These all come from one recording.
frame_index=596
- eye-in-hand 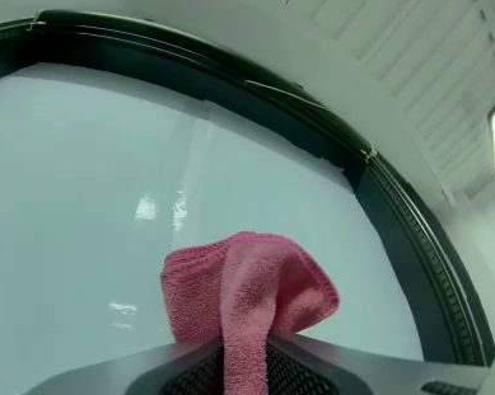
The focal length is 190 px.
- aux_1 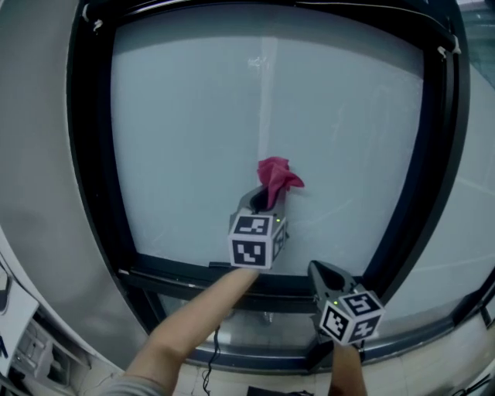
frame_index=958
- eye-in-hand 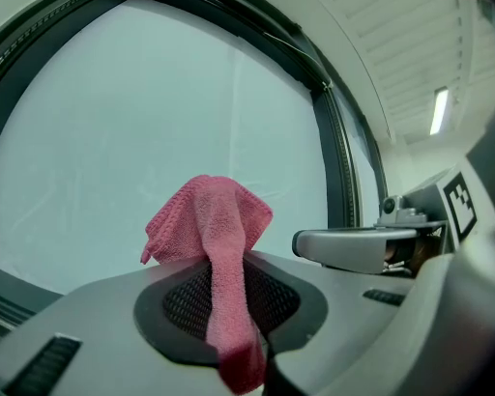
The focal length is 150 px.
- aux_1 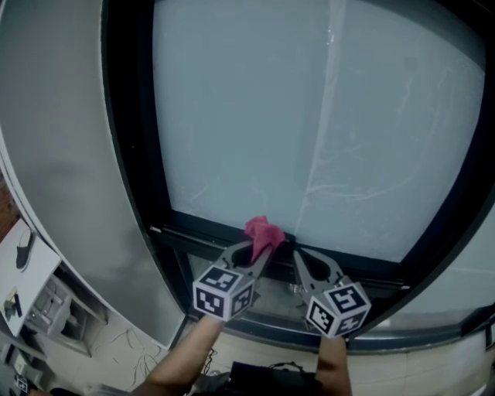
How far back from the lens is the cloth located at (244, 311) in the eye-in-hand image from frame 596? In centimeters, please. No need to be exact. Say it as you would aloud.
nine centimetres

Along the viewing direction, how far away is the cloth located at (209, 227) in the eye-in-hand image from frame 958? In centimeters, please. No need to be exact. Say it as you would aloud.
ten centimetres

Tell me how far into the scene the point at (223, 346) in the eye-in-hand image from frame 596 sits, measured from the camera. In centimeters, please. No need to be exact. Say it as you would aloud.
eight centimetres

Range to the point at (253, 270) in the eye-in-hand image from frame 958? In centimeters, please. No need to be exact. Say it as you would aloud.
nine centimetres

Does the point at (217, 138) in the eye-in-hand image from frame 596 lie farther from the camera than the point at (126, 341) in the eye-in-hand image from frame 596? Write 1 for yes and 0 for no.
1

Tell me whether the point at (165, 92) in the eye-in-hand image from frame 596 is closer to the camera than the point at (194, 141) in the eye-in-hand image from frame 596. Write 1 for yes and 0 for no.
0

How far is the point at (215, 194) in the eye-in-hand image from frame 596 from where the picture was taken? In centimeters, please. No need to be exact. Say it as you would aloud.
twenty centimetres

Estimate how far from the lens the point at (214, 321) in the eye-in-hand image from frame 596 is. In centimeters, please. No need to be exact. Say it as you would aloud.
nine centimetres

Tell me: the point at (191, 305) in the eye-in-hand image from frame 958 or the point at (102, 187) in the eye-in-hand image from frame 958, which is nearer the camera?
the point at (191, 305) in the eye-in-hand image from frame 958

